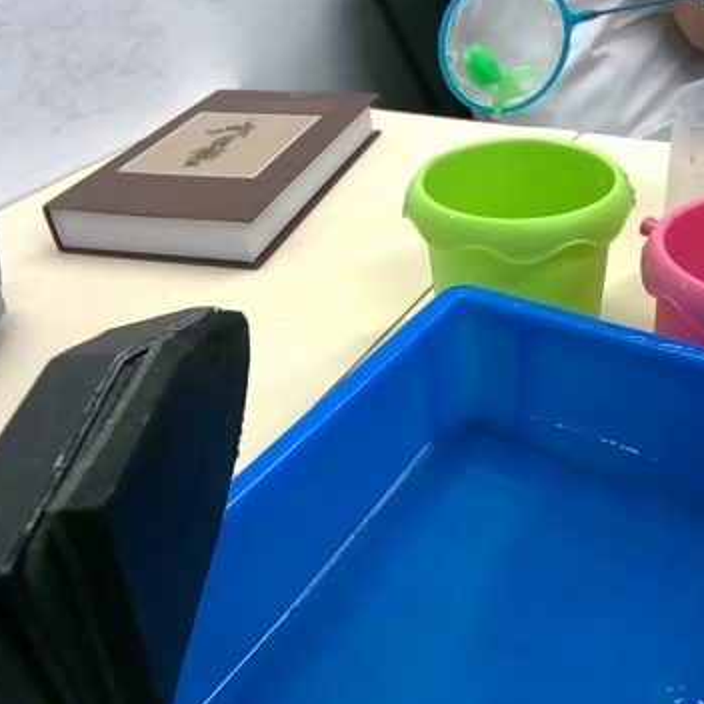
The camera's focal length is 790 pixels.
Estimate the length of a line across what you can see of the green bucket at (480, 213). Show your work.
True size: about 9.9 cm
Edges: (405, 202), (616, 234)
Size in the image = sqrt((616 - 405)^2 + (234 - 202)^2) = 213 px
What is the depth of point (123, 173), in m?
0.586
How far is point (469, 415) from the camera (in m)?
0.347
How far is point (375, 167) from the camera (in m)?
0.666
